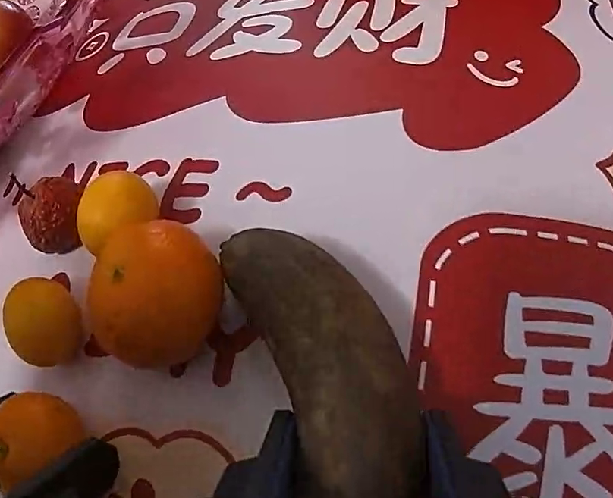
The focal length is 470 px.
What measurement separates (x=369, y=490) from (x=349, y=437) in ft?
0.042

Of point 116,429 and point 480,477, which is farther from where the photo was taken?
point 116,429

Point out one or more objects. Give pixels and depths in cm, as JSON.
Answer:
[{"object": "dark brown banana", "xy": [335, 373], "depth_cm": 10.5}, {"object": "large orange", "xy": [152, 292], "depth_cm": 12.2}]

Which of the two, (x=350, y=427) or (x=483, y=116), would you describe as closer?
(x=350, y=427)

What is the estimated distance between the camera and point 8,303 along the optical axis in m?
0.145

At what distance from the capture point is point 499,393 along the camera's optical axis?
0.121 metres

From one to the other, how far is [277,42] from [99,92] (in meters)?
0.105

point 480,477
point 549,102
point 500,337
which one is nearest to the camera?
point 480,477

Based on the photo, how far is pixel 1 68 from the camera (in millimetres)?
150

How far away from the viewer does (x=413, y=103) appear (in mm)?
183

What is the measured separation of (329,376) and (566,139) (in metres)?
0.135

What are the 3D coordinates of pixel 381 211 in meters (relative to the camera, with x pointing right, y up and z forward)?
(0.026, 0.013, 0.159)

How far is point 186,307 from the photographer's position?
0.410ft

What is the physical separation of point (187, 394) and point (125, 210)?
0.214ft

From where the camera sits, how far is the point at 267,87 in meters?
0.205

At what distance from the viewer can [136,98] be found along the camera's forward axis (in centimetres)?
22.5

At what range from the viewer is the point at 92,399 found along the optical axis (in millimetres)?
146

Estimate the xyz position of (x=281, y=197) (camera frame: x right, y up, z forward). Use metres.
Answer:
(-0.009, 0.019, 0.171)
